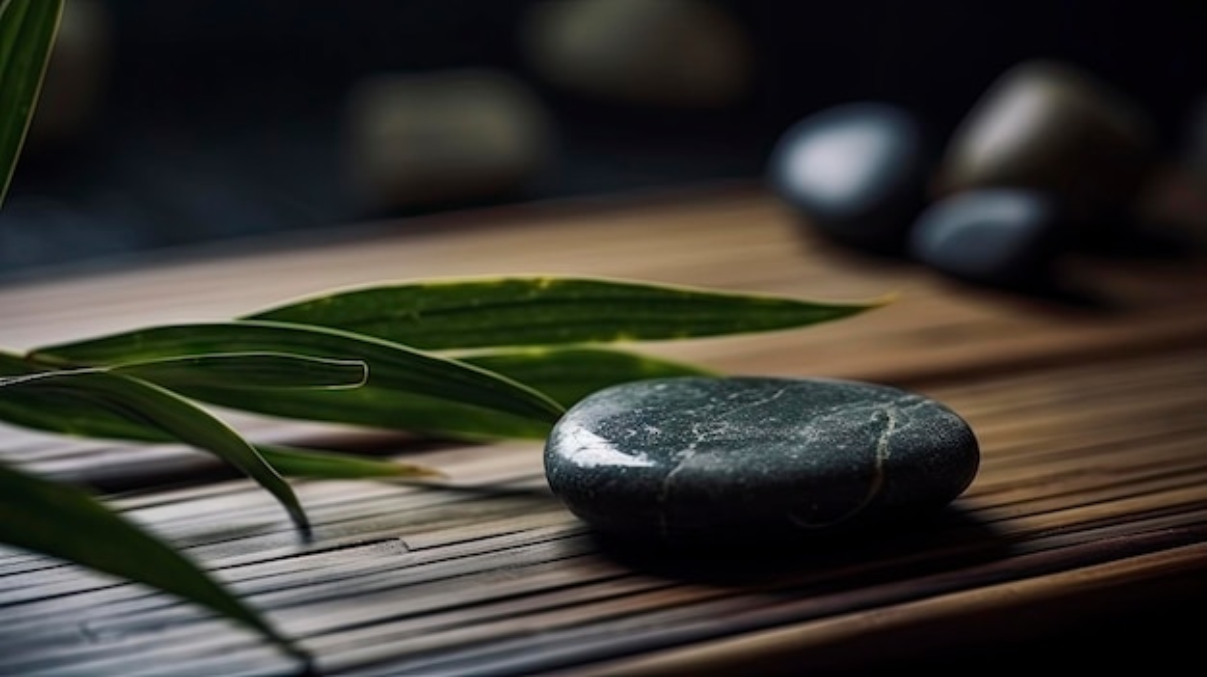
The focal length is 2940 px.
The estimate for the length of the green bamboo leaf at (552, 311) is 0.12 metres.
At its longest, the smooth river pebble at (756, 458) measures roughly 0.08 metres.
In this image, the depth of the green bamboo leaf at (552, 311) is roughly 0.57 metres.
